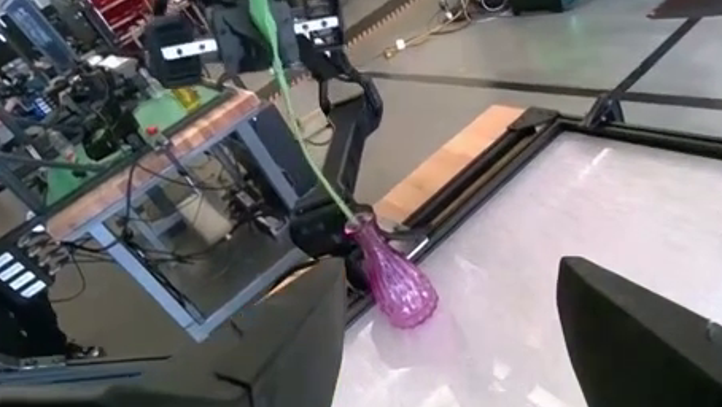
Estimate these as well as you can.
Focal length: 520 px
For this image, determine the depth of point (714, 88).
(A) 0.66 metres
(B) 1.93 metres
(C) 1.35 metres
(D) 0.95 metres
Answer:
B
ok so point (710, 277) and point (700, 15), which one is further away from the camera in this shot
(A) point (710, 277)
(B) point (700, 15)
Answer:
B
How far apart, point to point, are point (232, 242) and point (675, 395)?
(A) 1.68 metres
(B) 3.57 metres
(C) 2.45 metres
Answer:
C
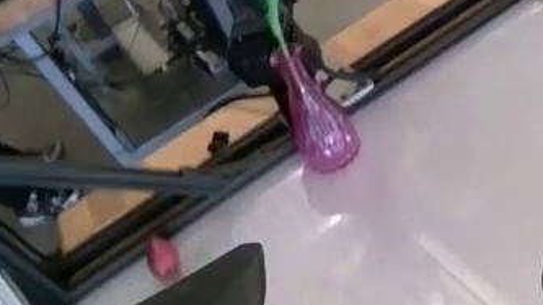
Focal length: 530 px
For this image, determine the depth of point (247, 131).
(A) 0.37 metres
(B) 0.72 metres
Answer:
B
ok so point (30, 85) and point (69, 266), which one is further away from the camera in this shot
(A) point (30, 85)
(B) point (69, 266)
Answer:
A
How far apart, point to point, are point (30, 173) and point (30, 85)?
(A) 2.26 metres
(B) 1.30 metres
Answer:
A
